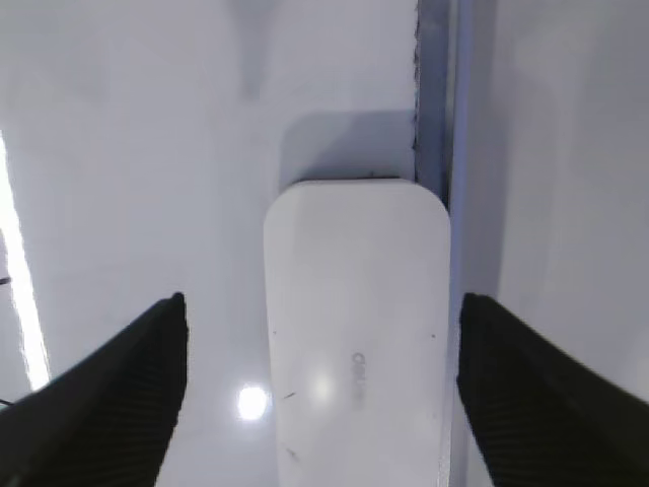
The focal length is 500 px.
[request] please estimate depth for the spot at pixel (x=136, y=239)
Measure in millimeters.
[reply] 191 millimeters.
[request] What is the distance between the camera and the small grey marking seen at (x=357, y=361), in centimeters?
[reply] 17.3 centimeters.
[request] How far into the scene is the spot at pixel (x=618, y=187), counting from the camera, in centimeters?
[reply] 19.4 centimeters.
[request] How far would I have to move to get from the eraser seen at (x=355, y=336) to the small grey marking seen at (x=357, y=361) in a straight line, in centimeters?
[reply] 1.0 centimeters.
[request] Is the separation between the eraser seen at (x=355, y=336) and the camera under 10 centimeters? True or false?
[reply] False.
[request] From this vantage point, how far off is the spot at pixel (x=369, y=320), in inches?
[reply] 6.6 inches.
